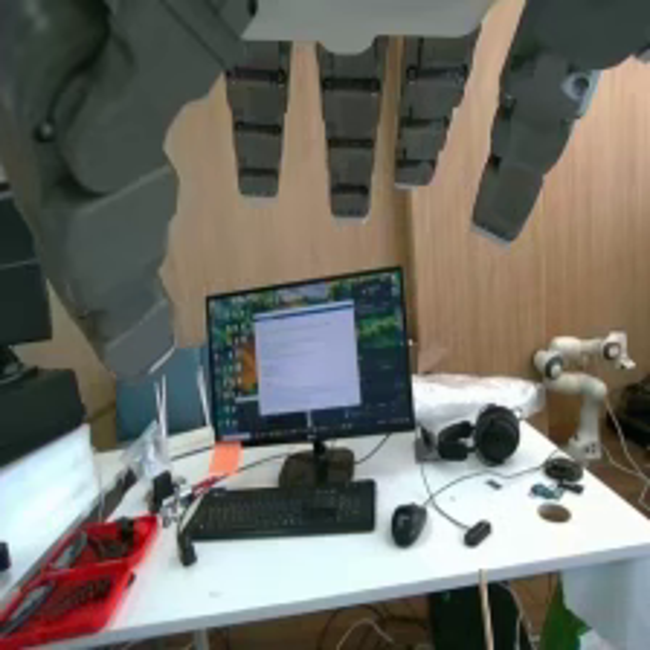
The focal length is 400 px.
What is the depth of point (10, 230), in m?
1.074
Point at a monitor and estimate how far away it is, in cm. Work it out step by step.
Pixel: (309, 358)
Edge pixels: (213, 384), (407, 370)
Size in the image = √((407 - 213)² + (384 - 370)²) = 195 px
Actual size ≈ 53.6 cm
Depth = focal length · actual size / size in the image = 400 · 53.6 / 195 = 109.9 cm
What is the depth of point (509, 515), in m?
0.832
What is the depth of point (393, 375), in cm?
104.3
